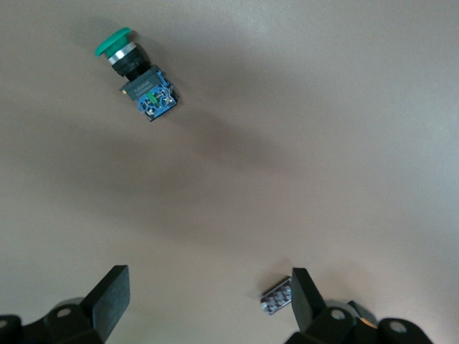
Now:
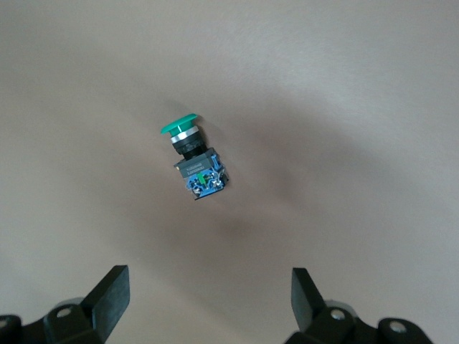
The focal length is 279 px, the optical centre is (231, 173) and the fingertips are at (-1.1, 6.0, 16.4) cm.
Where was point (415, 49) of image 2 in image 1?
out of view
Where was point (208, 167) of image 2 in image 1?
[157, 84]
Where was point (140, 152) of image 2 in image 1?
[76, 82]
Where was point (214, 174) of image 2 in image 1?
[165, 90]
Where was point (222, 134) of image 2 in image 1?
[162, 47]
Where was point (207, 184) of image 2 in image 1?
[159, 103]
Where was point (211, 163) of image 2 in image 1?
[159, 80]
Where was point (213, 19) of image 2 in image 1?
out of view
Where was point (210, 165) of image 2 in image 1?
[158, 81]
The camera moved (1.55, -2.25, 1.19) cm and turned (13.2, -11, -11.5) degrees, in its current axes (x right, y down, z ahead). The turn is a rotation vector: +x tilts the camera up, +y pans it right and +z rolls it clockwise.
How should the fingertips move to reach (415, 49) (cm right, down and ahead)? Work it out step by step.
In image 1: out of view, so can't triangulate
Depth ≈ 22.7 cm
Right of the camera ≈ 15.2 cm
Down from the camera ≈ -10.3 cm
From the fingertips = (right, down, depth) − fingertips = (15.2, -10.3, 22.7) − (-1.1, 6.0, 16.4) = (16.3, -16.3, 6.3) cm
Between the fingers? no
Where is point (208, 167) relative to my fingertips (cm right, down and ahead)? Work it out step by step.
In image 1: (157, 84)
Lens distortion: small, but the shift is too small to rely on once the turn is undone
Depth ≈ 26.2 cm
Right of the camera = (x − centre x) × depth ÷ focal length = (208 − 231) × 26.2 ÷ 279 = -2.2 cm
Down from the camera = (y − centre y) × depth ÷ focal length = (167 − 173) × 26.2 ÷ 279 = -0.6 cm
From the fingertips = (right, down, depth) − fingertips = (-2.2, -0.6, 26.2) − (-1.1, 6.0, 16.4) = (-1.1, -6.6, 9.8) cm
Between the fingers? no
